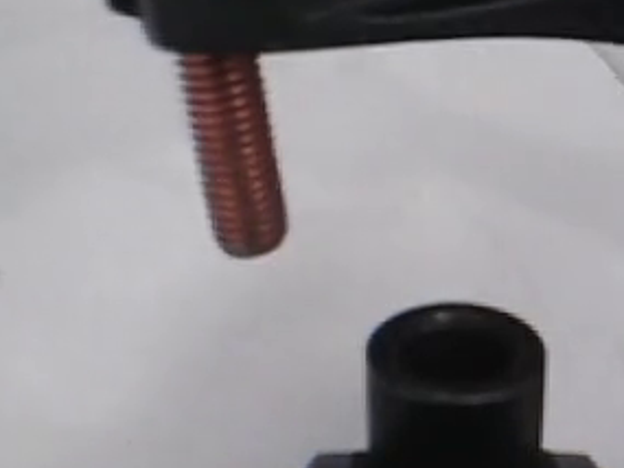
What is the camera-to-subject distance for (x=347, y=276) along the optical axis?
0.370 metres

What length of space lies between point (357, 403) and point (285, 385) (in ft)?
0.089

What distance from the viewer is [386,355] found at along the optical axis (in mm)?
102

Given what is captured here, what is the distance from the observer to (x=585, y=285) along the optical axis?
462 mm

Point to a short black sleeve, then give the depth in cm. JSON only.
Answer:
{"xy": [454, 396], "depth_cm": 9.5}

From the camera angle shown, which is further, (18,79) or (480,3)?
(18,79)

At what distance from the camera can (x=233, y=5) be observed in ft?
0.374

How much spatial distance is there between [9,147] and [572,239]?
0.848 ft

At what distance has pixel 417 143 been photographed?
44.6 cm

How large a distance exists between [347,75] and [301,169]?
0.071m

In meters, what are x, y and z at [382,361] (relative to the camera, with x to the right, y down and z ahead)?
(0.007, 0.012, 0.100)

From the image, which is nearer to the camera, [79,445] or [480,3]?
[480,3]

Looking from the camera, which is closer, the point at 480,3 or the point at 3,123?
the point at 480,3

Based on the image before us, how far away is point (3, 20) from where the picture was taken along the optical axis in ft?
1.136

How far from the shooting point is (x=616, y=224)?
1.681 ft

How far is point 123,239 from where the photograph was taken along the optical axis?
32.2 centimetres

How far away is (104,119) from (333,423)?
4.65 inches

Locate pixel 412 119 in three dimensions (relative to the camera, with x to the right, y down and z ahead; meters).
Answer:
(0.042, -0.049, 0.455)
